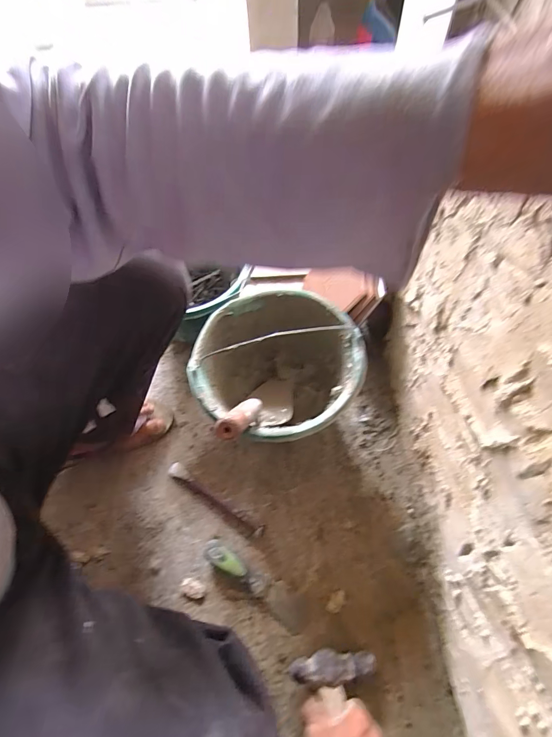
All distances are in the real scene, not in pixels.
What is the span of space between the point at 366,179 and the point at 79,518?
2.302 ft

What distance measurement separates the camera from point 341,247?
0.650 feet

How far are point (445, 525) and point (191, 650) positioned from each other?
0.332 meters

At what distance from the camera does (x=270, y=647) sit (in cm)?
52.2

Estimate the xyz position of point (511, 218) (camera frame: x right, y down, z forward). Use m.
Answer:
(0.206, -0.131, 0.314)

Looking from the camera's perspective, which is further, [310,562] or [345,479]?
[345,479]

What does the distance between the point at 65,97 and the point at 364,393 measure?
64.1cm

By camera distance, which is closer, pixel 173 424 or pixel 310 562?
pixel 310 562

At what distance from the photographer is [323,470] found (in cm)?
64.8

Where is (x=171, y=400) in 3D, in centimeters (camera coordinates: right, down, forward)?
(-21.2, 6.4, 72.9)

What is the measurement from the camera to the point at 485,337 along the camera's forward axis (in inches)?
14.04

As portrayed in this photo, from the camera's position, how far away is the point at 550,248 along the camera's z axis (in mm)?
271

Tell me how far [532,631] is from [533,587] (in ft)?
0.130

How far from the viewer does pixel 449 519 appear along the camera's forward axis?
18.00 inches

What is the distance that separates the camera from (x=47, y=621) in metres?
0.332

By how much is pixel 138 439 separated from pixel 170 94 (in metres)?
0.603

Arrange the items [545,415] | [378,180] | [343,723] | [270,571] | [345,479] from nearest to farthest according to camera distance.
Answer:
1. [378,180]
2. [545,415]
3. [343,723]
4. [270,571]
5. [345,479]

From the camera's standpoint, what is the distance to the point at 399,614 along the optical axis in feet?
1.786

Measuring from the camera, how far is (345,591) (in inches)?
21.76

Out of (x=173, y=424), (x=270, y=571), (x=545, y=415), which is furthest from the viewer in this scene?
(x=173, y=424)

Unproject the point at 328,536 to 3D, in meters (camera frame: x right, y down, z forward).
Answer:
(0.086, 0.276, 0.593)

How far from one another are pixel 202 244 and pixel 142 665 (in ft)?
1.135

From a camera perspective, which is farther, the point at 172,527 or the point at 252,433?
the point at 172,527
